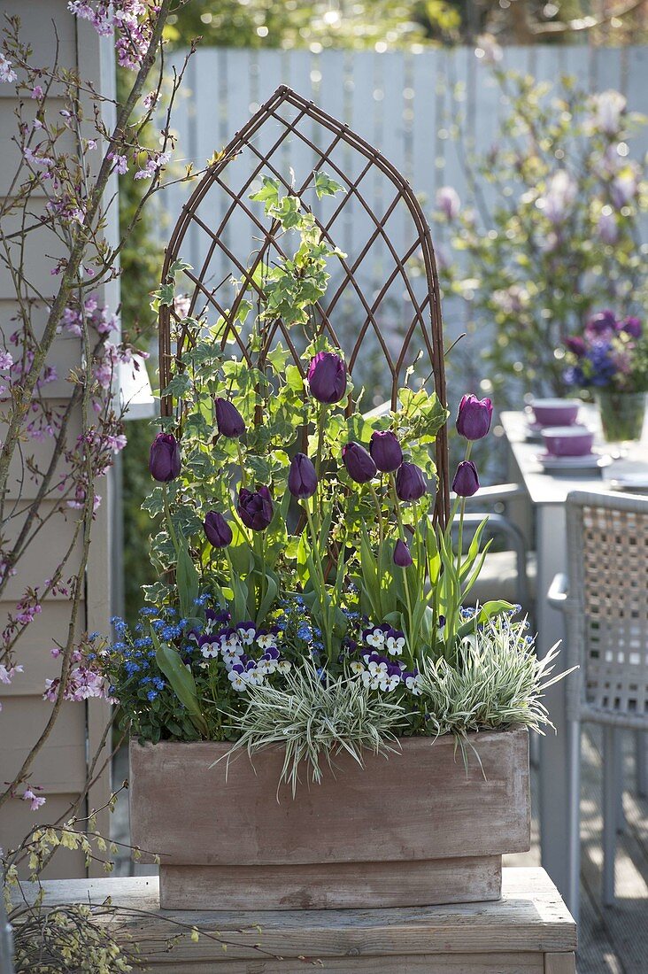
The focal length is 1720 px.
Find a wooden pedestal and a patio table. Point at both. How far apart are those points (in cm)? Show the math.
Wooden pedestal: at (344, 931), depth ≈ 208.0 cm
Patio table: at (548, 616), depth ≈ 299.0 cm
Gap in the image plane ≈ 47.8 cm
Depth gap = 299.0 − 208.0 = 91.0 cm
Straight-line distance = √(gap in the image plane² + depth gap²) = √(47.8² + 91.0²) = 102.8 cm
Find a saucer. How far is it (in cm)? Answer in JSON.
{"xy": [572, 463], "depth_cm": 327.6}
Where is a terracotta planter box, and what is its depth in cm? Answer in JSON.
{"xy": [331, 825], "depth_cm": 209.2}
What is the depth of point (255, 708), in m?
2.098
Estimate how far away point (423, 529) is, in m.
2.181
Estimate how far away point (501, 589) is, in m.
3.499
